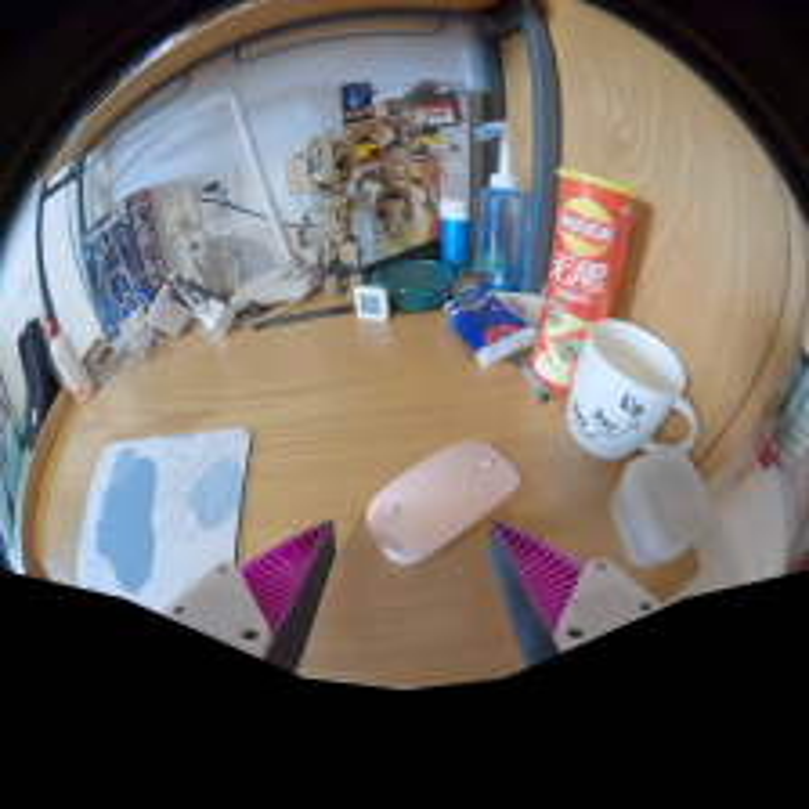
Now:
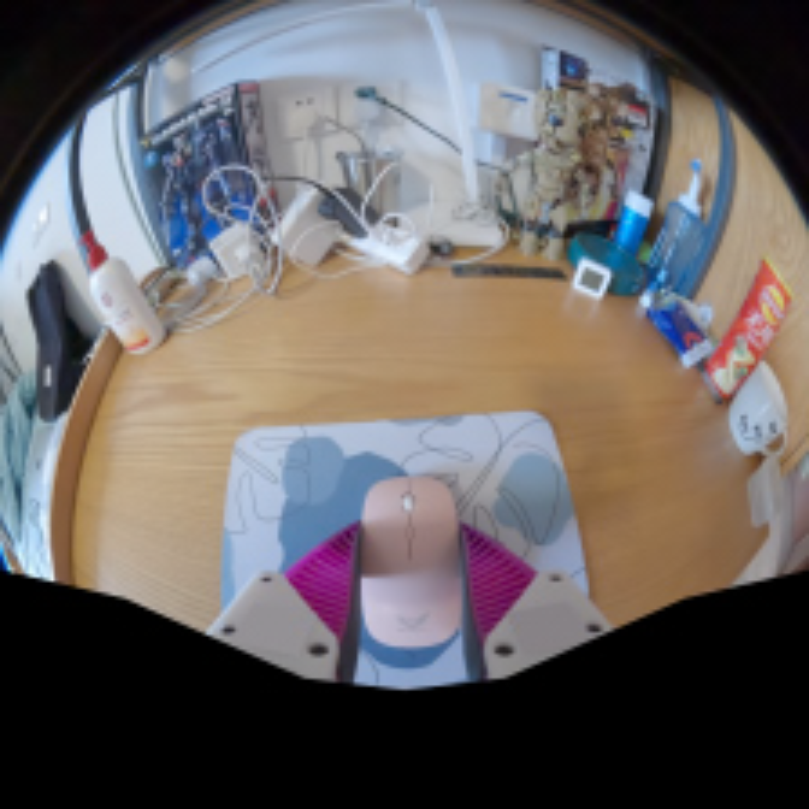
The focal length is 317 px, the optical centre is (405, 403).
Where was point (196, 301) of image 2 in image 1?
[113, 365]
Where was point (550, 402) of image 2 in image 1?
[262, 420]
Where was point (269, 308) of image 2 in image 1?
[143, 369]
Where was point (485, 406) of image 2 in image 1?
[214, 425]
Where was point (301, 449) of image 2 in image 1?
[123, 454]
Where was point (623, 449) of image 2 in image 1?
[317, 458]
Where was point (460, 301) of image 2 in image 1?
[244, 350]
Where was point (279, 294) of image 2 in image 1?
[152, 359]
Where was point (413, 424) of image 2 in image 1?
[171, 439]
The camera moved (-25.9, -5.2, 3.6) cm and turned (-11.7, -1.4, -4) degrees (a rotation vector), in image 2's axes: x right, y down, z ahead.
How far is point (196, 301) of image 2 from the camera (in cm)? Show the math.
In image 1: (113, 365)
Lens distortion: too large to triangulate
Depth by eye ≈ 35.9 cm
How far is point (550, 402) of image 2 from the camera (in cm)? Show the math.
In image 1: (262, 420)
Lens distortion: too large to triangulate
Depth by eye ≈ 25.5 cm
